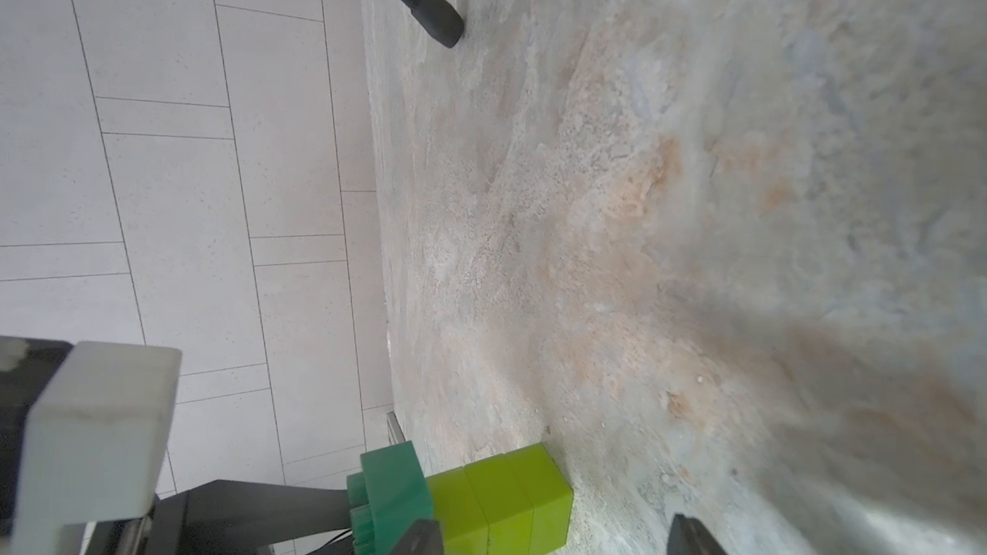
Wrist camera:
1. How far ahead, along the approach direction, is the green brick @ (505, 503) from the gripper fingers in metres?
0.059 meters
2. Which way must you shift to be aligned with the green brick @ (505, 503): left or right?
left
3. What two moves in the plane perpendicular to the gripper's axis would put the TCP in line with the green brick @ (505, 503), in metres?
0.021 meters to the left, then 0.064 meters down
